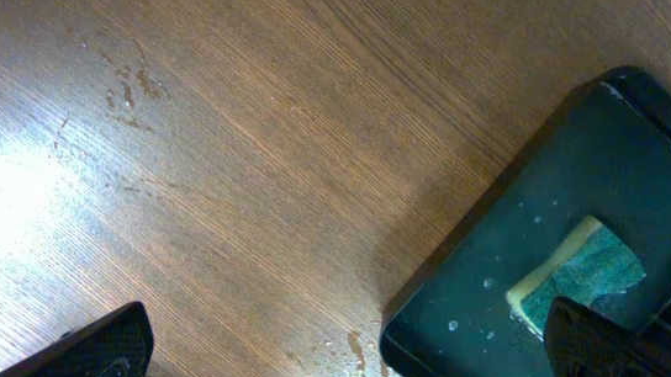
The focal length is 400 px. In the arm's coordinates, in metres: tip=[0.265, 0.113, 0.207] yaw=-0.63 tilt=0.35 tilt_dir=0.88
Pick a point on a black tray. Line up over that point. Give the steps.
Black tray: pixel (597, 169)
Going straight down, the gripper lands at: (343, 193)
Gap right in the image ≈ 0.199 m
Gap up in the image ≈ 0.021 m
Image right, in the arm's axes = (cos(yaw), sin(yaw)) = (cos(-0.63), sin(-0.63)) = (0.808, -0.589)
Image up, in the arm's axes = (-sin(yaw), cos(yaw)) = (0.589, 0.808)
Move = gap right × image right + gap up × image up = 0.199 × (0.808, -0.589) + 0.021 × (0.589, 0.808) = (0.173, -0.100) m
Target = tip + move = (0.265, 0.113) + (0.173, -0.100) = (0.438, 0.013) m
Distance to move = √(0.173² + (-0.100)²) = 0.200 m
Lined up already (within 0.02 m)? 0.200 ≥ 0.02, so no
